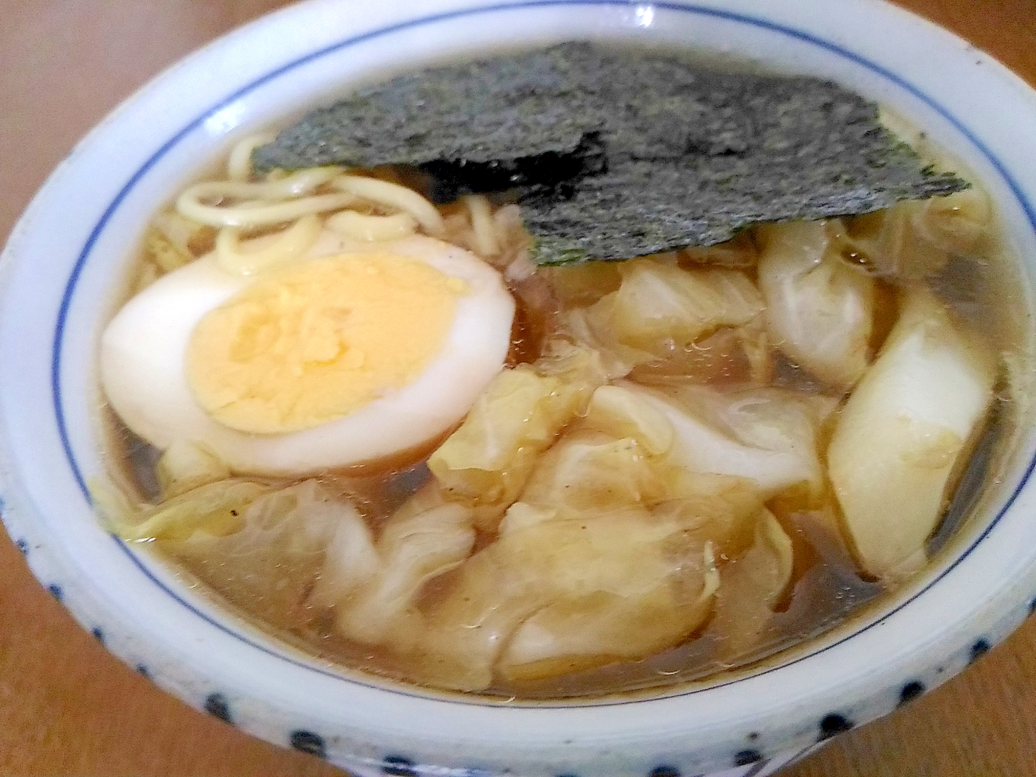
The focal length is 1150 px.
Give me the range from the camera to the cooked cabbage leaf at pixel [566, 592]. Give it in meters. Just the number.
0.130
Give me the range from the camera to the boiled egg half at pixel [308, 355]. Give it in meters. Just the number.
0.156
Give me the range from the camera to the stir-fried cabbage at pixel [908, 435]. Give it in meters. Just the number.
0.139
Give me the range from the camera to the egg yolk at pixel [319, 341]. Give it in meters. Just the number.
0.156
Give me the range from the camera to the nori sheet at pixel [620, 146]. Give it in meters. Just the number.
0.169
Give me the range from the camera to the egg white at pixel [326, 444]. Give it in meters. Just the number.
0.154
